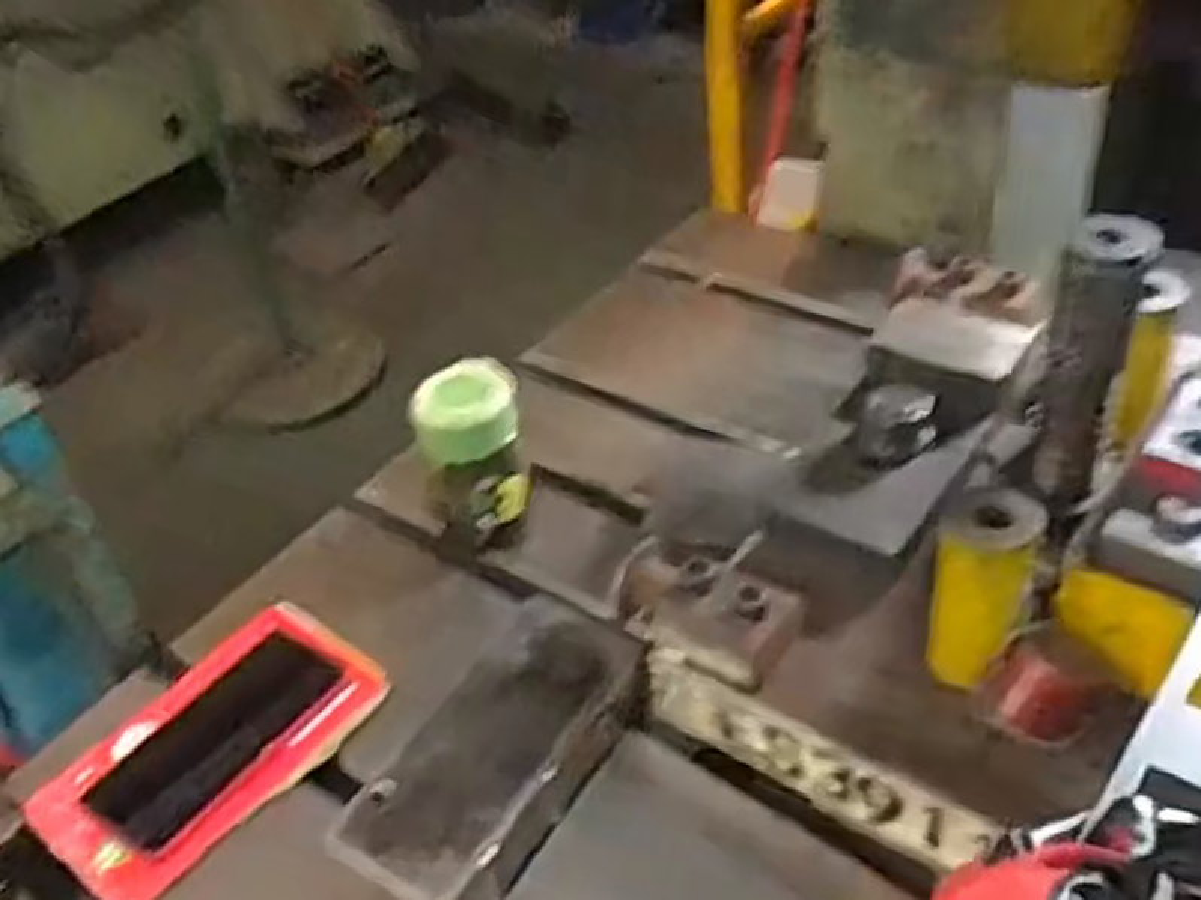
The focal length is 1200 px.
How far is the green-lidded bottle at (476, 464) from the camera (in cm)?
82.7
